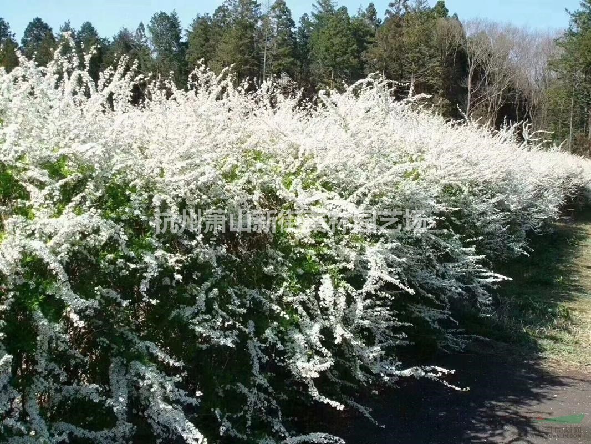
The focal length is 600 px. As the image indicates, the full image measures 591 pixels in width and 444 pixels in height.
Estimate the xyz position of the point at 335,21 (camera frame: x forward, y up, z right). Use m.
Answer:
(36.22, 12.17, 2.41)

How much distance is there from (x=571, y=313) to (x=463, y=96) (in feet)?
110

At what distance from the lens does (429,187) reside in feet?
16.7

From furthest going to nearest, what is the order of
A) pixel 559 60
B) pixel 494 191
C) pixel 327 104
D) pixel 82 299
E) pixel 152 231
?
pixel 559 60, pixel 494 191, pixel 327 104, pixel 152 231, pixel 82 299

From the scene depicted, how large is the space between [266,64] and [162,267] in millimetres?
30563

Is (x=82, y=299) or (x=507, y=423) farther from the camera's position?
(x=507, y=423)

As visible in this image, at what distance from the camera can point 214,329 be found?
2.96 m

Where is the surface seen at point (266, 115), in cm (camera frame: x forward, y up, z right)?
(504, 90, -24)

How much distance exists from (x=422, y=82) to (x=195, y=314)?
3315cm

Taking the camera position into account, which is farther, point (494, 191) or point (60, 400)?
point (494, 191)

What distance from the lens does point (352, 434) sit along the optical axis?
12.3 feet

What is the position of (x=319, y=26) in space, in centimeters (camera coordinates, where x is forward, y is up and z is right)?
(4378, 1431, 173)

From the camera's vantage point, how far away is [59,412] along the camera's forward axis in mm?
2551

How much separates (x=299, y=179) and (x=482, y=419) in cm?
209

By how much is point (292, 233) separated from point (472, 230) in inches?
134

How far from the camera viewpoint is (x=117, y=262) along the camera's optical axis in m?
2.63

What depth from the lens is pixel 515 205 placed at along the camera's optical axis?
900cm

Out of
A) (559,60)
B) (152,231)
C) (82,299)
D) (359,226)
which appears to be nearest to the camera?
(82,299)

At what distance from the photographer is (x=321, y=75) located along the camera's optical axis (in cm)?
3397

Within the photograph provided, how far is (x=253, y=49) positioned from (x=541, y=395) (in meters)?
29.8

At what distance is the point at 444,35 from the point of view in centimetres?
3747

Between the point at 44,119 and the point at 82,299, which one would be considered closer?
the point at 82,299

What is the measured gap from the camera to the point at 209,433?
3.08 metres
